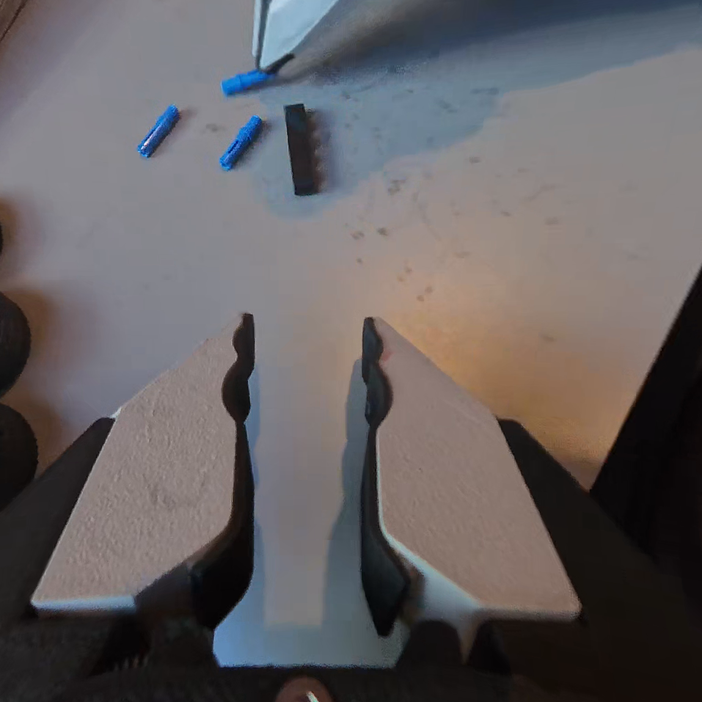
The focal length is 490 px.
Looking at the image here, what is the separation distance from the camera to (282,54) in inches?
7.33

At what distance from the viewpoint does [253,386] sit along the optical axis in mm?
172

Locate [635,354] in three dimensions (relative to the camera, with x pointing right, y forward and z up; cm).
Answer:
(9.4, 17.4, -0.1)

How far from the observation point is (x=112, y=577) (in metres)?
0.063

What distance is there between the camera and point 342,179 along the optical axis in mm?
194

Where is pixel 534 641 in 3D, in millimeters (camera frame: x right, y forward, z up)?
(22, 61, -35)

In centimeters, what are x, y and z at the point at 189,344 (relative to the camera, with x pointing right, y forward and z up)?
(-6.1, 17.6, 0.2)

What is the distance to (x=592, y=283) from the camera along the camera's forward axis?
181 mm

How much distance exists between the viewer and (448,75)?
207mm

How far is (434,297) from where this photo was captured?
0.593ft

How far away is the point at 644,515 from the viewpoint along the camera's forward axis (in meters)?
0.231

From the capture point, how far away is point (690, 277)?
18.2cm
